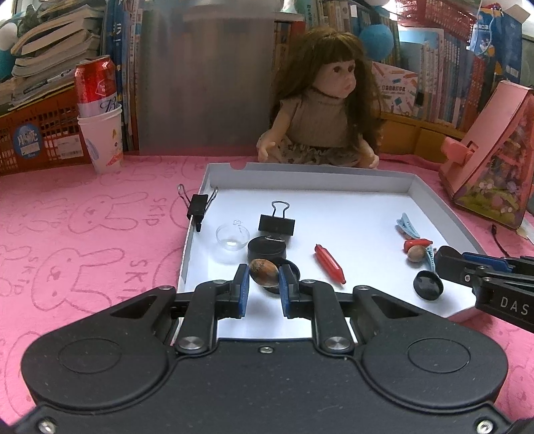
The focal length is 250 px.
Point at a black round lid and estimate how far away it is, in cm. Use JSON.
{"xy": [267, 247], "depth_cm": 21.3}
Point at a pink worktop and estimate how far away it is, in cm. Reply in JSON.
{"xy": [83, 233], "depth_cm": 22.5}
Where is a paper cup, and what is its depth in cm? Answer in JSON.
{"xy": [101, 142], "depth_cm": 31.0}
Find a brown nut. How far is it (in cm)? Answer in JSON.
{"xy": [264, 271], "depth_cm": 15.2}
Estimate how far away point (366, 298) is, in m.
0.08
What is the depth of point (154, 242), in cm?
22.9
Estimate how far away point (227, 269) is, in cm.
20.7
